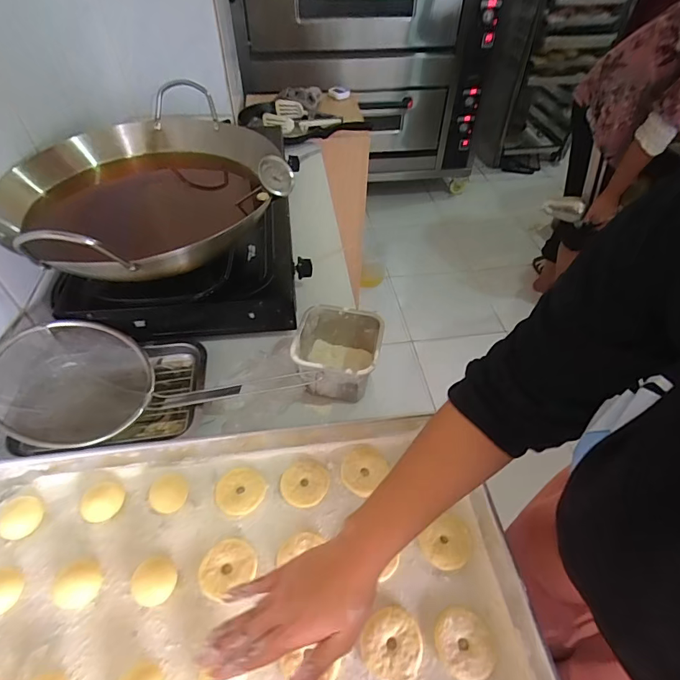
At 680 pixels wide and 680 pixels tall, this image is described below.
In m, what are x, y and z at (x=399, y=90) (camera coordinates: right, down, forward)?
(0.257, -1.071, 1.769)

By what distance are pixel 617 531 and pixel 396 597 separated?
0.309m

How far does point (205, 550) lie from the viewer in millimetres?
477

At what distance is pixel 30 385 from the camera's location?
556 mm

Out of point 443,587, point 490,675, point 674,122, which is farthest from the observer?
point 674,122

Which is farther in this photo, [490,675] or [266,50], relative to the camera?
[266,50]

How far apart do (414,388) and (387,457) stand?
103.2cm

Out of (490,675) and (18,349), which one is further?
(18,349)

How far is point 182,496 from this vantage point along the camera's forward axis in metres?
0.501

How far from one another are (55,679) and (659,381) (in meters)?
0.546

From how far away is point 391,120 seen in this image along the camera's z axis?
6.017 ft

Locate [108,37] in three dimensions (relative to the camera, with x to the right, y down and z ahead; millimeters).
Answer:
(-564, -736, 1004)

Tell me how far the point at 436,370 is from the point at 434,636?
1187 millimetres

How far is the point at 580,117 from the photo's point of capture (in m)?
1.167

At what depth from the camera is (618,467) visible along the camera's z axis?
8.49 inches

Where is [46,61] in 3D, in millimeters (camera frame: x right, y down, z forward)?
(-783, -744, 1100)

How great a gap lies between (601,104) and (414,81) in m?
0.895

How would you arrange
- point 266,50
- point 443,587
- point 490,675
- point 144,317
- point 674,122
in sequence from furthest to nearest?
point 266,50 → point 674,122 → point 144,317 → point 443,587 → point 490,675

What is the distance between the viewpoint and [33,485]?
0.509 m

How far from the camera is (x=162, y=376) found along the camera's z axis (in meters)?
0.622

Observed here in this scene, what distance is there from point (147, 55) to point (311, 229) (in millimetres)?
608

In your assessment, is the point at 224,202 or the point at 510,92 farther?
the point at 510,92

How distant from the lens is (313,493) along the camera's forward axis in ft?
1.673
